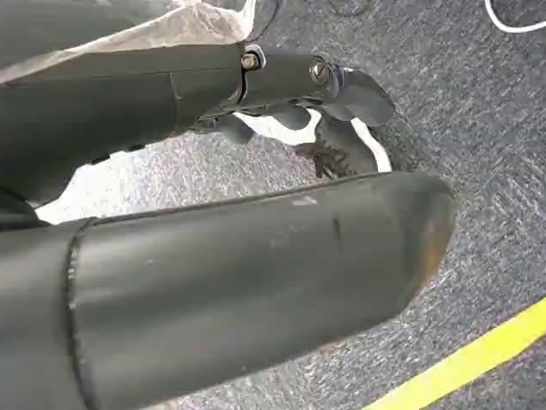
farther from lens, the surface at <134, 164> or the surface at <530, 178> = surface at <134, 164>
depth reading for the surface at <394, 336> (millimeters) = 664
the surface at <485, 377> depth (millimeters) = 561
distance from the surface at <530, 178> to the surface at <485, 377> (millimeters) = 320
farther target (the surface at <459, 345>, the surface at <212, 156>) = surface at <212, 156>
